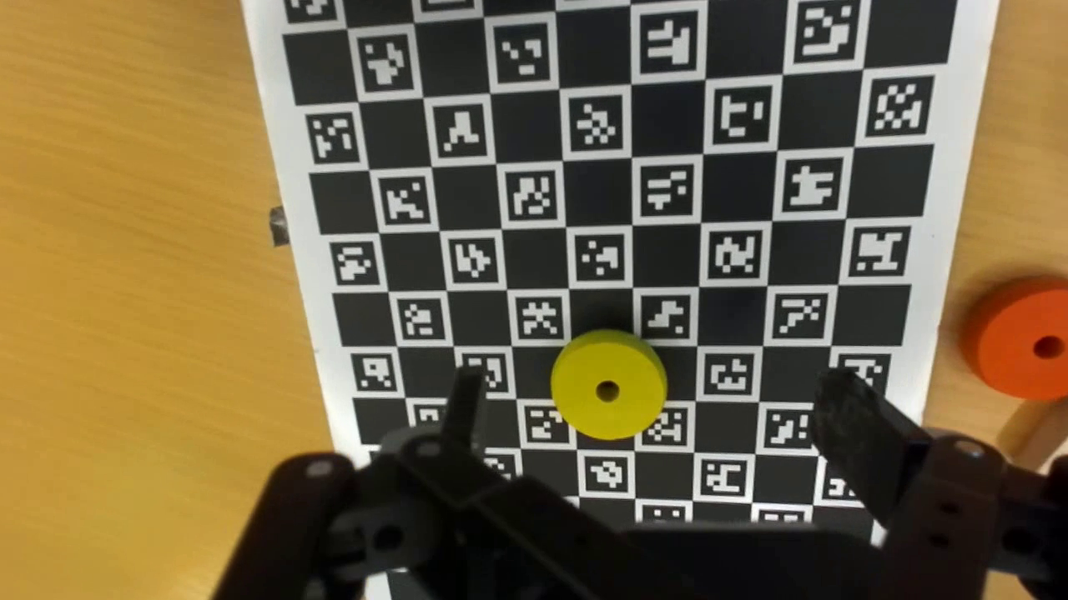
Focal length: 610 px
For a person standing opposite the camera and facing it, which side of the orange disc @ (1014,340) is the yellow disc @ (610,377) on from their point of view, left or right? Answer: right
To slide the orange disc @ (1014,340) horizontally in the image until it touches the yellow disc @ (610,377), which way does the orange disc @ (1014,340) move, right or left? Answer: left
